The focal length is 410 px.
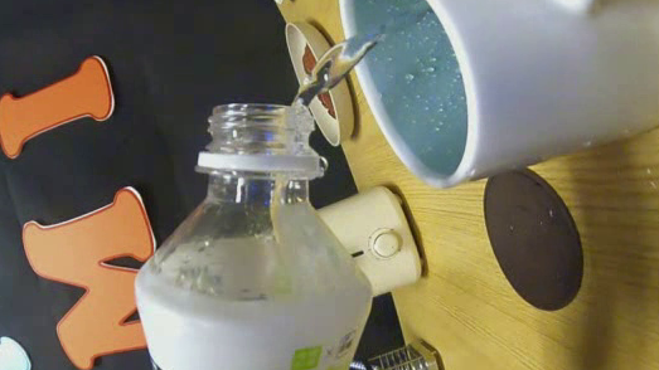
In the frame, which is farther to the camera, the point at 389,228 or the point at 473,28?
the point at 389,228

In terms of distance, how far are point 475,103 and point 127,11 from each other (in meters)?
0.854

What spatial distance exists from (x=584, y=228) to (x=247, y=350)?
179 mm

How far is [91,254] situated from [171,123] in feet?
1.058

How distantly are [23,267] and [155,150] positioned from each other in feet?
1.359

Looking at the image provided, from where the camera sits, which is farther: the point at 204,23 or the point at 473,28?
the point at 204,23

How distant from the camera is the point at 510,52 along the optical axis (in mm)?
75

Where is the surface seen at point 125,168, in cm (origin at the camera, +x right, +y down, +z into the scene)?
(-36.9, -4.2, 69.0)

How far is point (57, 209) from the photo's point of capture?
2.220 ft

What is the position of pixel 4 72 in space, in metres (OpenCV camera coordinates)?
(-0.703, -0.320, 0.685)

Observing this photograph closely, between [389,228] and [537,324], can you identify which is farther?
[389,228]

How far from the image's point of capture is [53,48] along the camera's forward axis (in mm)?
694

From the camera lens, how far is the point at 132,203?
0.677 meters

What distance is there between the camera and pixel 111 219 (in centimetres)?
67.4

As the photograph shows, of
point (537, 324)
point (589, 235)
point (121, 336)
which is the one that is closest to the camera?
point (589, 235)

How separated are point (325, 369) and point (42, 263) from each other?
81.3 centimetres

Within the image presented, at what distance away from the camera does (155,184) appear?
0.692 meters

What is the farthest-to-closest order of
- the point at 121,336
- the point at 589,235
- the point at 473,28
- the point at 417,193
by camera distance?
the point at 121,336
the point at 417,193
the point at 589,235
the point at 473,28

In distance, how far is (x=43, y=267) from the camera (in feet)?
2.167

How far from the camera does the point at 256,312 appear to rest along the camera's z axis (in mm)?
77

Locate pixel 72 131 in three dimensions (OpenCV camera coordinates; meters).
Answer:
(-0.490, -0.132, 0.687)

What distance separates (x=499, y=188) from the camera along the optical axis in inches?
9.88

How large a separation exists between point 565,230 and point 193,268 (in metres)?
0.194
